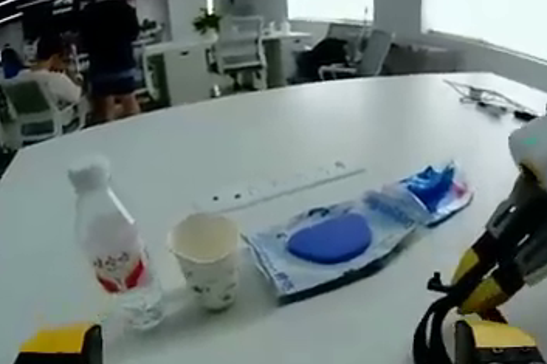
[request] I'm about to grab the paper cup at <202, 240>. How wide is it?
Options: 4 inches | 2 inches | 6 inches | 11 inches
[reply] 2 inches
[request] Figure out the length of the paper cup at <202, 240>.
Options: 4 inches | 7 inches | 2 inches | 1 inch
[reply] 4 inches
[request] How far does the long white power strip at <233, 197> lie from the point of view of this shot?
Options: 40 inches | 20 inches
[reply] 20 inches
